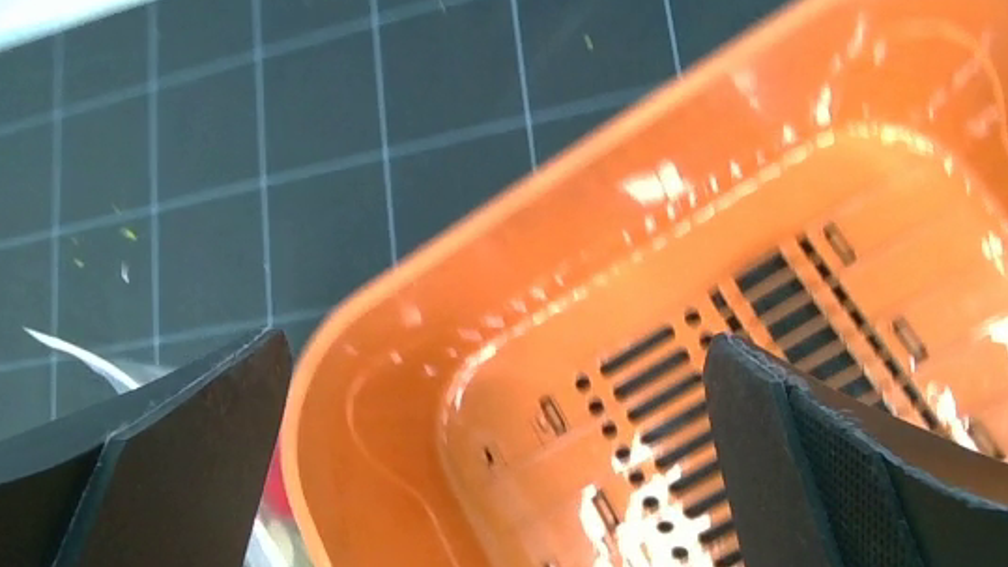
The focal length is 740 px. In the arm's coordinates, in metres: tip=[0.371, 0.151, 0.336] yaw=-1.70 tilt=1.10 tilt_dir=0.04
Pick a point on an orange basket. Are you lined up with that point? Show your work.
Orange basket: pixel (859, 193)
Where the gripper would land if it went straight down: (664, 397)
Offset right in the picture ≈ 0.113 m
Offset up in the picture ≈ 0.113 m
Picture right, in the arm's axes = (cos(yaw), sin(yaw)) = (cos(-1.70), sin(-1.70)) = (-0.129, -0.992)
Picture up, in the arm's axes = (-sin(yaw), cos(yaw)) = (0.992, -0.129)
Move = offset right × picture right + offset up × picture up = 0.113 × (-0.129, -0.992) + 0.113 × (0.992, -0.129) = (0.098, -0.127) m
Target = tip + move = (0.371, 0.151) + (0.098, -0.127) = (0.469, 0.024) m
Length of the move = √(0.098² + (-0.127)²) = 0.160 m
Lined up (within 0.02 m)? 0.160 ≥ 0.02, so no
